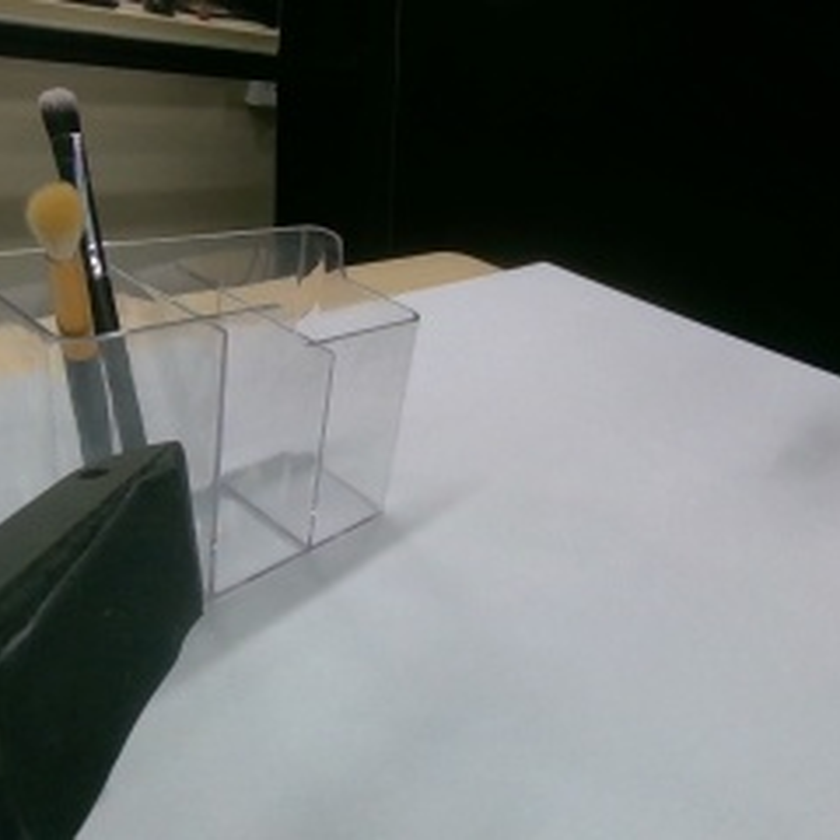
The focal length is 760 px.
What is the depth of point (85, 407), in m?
0.179
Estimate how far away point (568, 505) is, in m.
0.342
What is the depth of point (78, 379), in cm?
17.5
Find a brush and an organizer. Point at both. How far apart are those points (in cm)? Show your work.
Brush: at (54, 208), depth ≈ 14.0 cm
Organizer: at (257, 348), depth ≈ 21.2 cm
Difference across the image ≈ 2.5 cm
Depth difference = 21.2 − 14.0 = 7.2 cm
Distance = √(difference across the image² + depth difference²) = √(2.5² + 7.2²) = 7.6 cm
